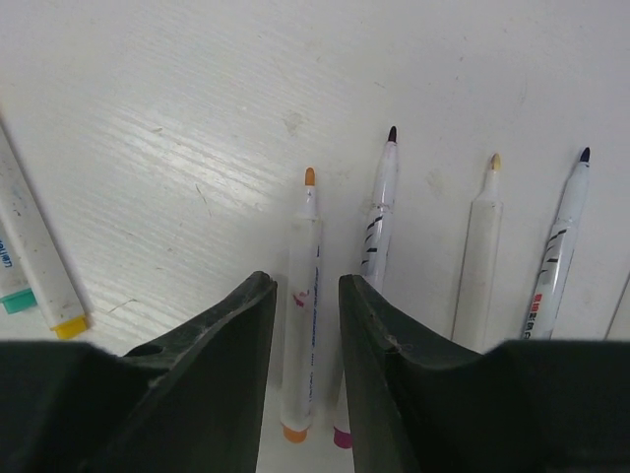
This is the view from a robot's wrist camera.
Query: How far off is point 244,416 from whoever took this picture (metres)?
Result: 0.099 metres.
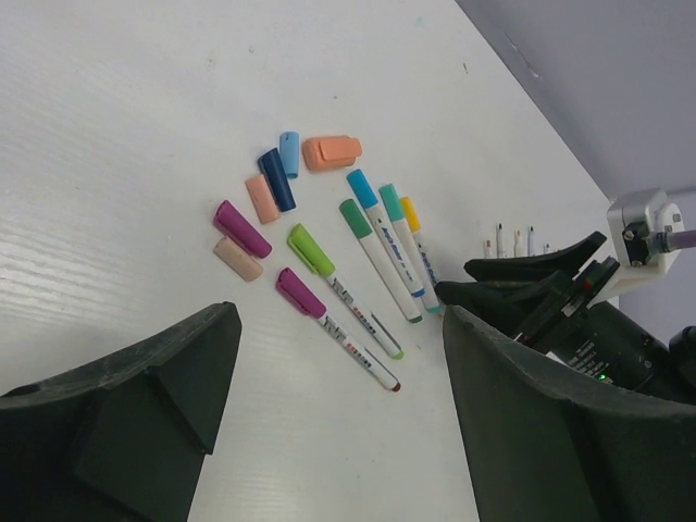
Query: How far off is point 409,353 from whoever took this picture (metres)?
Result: 0.366 metres.
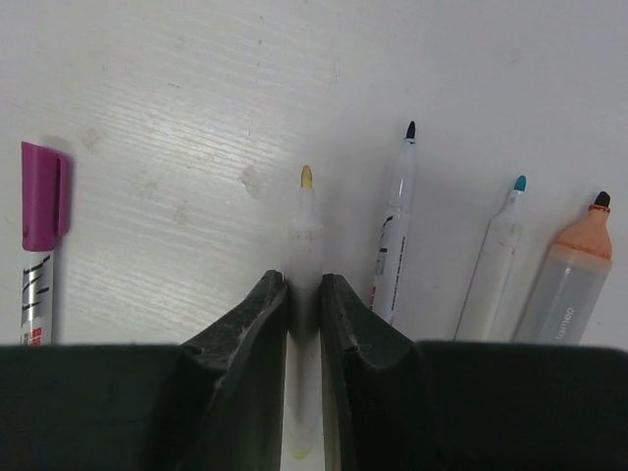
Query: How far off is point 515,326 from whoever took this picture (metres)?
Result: 0.165 metres.
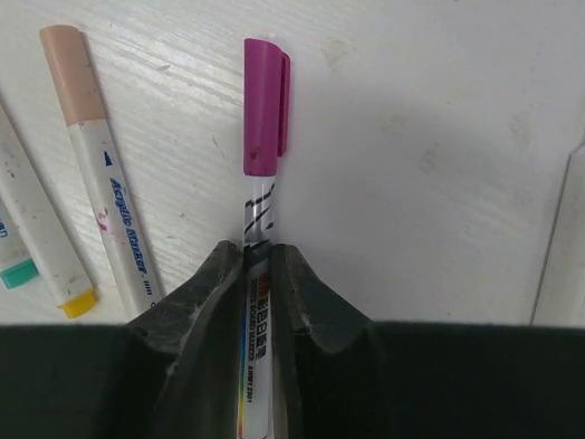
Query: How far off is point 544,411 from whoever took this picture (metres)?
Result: 0.031 metres.
